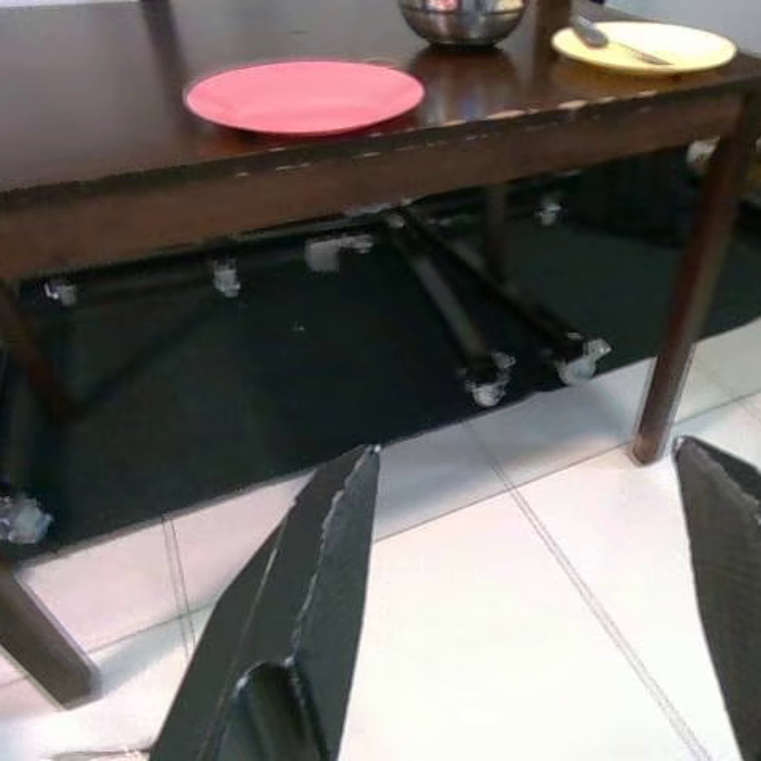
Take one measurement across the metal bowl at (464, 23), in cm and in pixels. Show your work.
True size ≈ 12.2 cm
Endpoints: (408, 23), (517, 23)
Size in the image = 517 - 408 = 109 px
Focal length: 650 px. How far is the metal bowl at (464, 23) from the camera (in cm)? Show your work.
Distance = focal length × true size / size in the image = 650 × 12.2 / 109 = 72.8 cm
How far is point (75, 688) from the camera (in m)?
0.753
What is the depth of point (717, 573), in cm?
9.2
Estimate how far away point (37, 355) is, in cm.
104.1
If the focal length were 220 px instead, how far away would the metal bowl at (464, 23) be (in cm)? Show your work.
Distance = focal length × true size / size in the image = 220 × 12.2 / 109 = 24.6 cm
